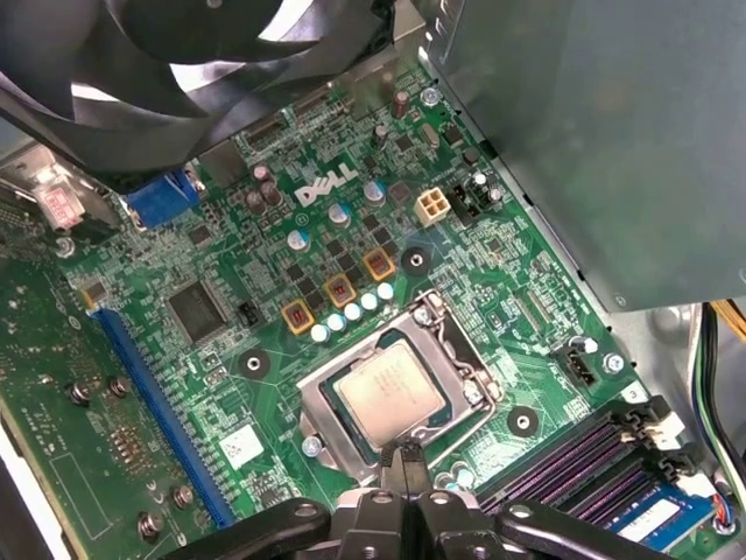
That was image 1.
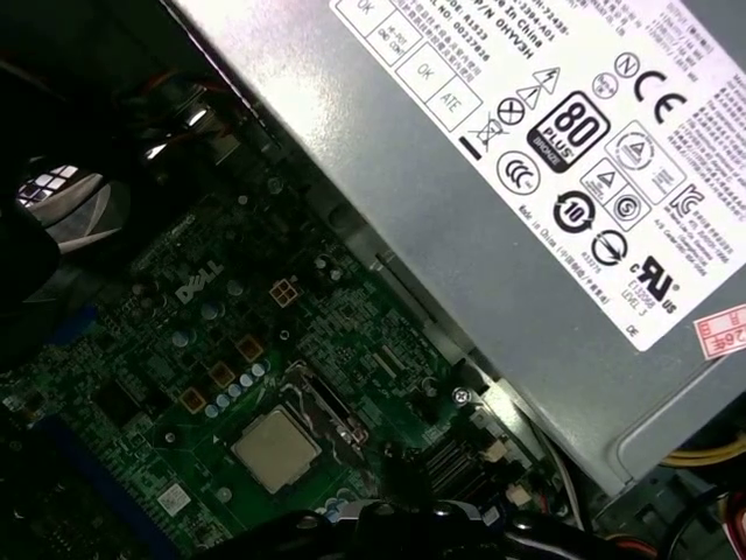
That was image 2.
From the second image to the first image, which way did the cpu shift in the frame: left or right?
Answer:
right
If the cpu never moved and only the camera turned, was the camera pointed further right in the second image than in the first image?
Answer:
yes
